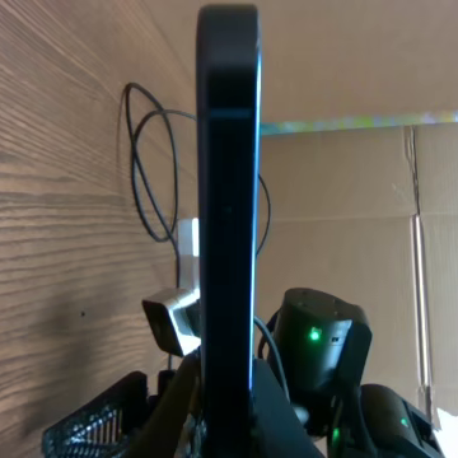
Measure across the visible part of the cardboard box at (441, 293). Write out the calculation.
Physical size ≈ 63.9 cm
Opposite edges: (430, 125), (450, 412)
Apparent size = √((450 − 430)² + (412 − 125)²) = 288 px
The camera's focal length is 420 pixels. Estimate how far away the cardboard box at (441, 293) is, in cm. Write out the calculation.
Depth = focal length × physical size / apparent size = 420 × 63.9 / 288 = 93.2 cm
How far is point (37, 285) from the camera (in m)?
0.286
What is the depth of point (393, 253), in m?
0.942
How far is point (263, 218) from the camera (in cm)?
98.8
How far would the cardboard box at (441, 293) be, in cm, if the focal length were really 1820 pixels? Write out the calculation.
Depth = focal length × physical size / apparent size = 1820 × 63.9 / 288 = 403.8 cm
